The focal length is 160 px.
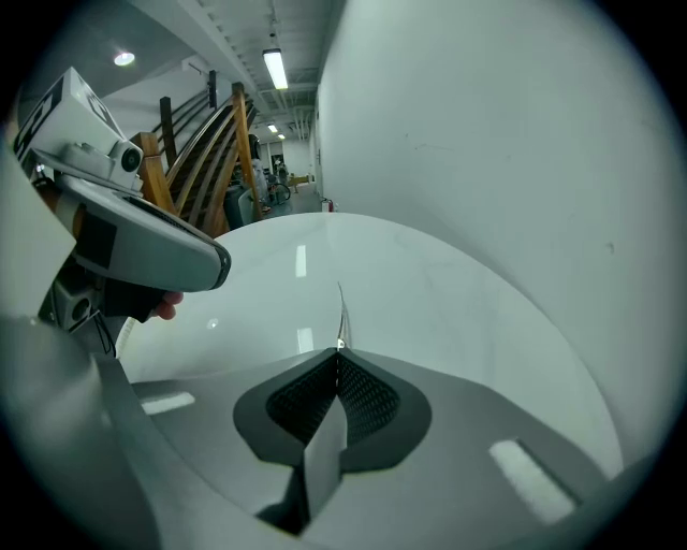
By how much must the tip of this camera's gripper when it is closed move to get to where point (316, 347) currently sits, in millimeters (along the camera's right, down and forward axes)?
(-15, 11, 25)

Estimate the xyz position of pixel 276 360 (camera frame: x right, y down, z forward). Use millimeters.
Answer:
(-55, 74, 123)

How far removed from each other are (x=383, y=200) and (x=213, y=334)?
0.64 metres

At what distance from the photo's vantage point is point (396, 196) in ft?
1.61

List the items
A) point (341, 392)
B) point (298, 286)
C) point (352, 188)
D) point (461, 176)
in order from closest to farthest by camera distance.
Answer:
point (341, 392) < point (298, 286) < point (461, 176) < point (352, 188)

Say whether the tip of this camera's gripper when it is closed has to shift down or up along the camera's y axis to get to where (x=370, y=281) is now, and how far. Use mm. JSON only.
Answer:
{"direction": "up", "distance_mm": 42}

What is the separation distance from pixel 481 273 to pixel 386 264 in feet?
0.50

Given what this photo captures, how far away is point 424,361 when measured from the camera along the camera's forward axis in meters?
0.12

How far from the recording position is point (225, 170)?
162.0 cm

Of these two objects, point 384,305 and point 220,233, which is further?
point 220,233

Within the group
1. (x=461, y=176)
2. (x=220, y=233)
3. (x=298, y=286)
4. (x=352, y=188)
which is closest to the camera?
(x=298, y=286)

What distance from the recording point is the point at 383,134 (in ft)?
1.55

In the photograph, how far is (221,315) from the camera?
16.0 centimetres

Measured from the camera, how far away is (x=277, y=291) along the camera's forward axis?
18.9cm

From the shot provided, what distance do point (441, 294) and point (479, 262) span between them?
0.15 meters

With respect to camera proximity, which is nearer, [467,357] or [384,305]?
[467,357]

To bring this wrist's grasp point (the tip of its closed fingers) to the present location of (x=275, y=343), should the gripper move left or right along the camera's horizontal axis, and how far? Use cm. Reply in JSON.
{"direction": "left", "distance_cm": 5.3}

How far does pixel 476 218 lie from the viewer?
0.767 feet

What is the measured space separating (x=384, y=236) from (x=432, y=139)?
26.8 cm

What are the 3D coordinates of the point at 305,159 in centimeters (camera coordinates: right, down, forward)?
(-100.1, -314.7, 391.0)

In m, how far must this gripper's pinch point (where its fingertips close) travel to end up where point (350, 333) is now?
0.04

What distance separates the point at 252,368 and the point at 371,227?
0.32 m

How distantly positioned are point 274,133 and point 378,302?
512.4cm

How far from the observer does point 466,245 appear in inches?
10.47

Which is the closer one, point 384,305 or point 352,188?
point 384,305

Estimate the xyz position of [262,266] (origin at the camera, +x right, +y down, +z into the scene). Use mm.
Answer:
(-121, -9, 233)

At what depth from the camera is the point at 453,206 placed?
27.9 centimetres
